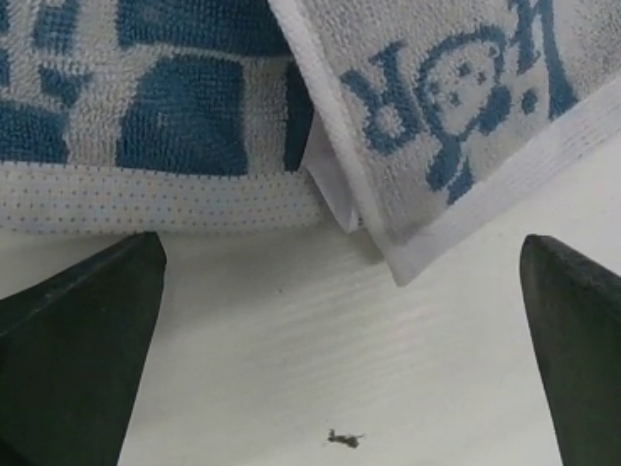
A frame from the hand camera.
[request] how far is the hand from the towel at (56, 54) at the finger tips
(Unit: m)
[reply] 0.072 metres
